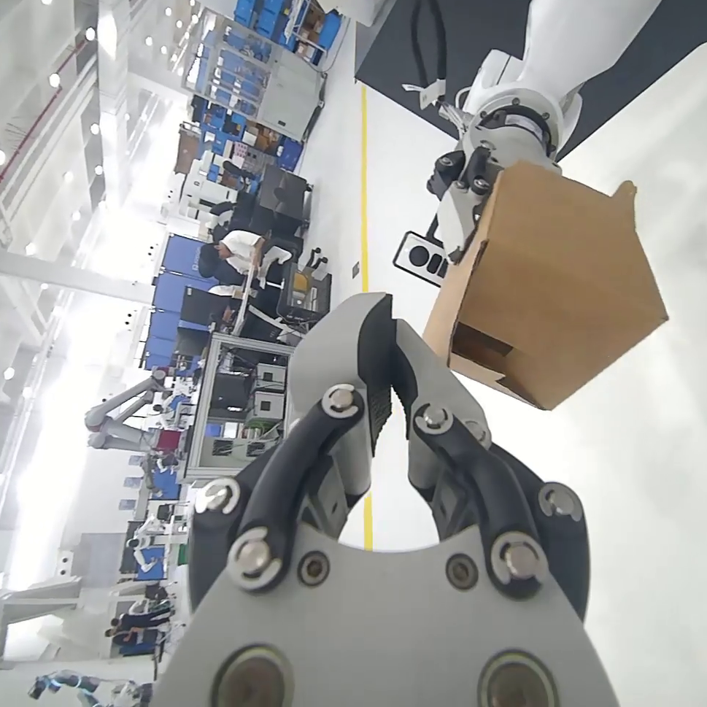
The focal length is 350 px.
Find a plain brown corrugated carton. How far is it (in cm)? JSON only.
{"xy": [553, 290], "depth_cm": 14.3}
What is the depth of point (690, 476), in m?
0.356
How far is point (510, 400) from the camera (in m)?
0.580
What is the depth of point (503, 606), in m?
0.057
